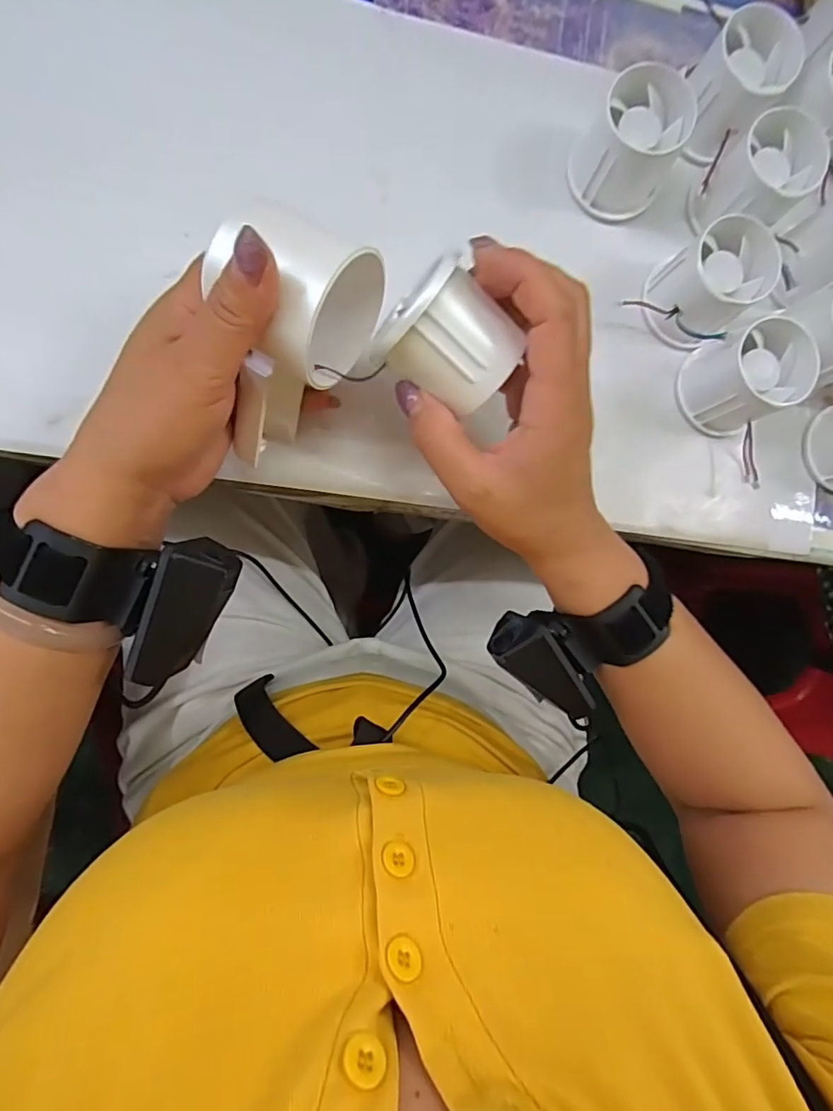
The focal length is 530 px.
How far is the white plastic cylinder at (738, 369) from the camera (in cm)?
31.7
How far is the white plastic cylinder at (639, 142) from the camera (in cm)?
31.1
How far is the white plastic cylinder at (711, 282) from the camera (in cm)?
31.6
